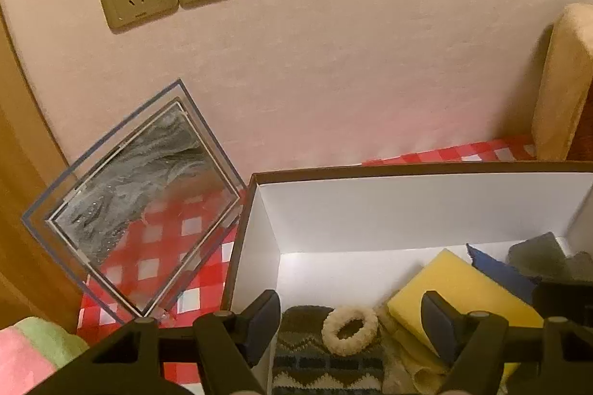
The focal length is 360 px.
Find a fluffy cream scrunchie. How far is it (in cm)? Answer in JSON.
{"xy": [349, 346], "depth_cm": 27.5}
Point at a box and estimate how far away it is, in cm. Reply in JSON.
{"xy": [344, 235], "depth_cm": 36.0}
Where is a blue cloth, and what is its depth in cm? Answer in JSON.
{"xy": [499, 272], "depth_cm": 27.2}
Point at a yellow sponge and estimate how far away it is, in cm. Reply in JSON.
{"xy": [448, 274], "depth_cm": 27.7}
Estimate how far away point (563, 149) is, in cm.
32.1
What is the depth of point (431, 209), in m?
0.333
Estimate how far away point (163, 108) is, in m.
0.321
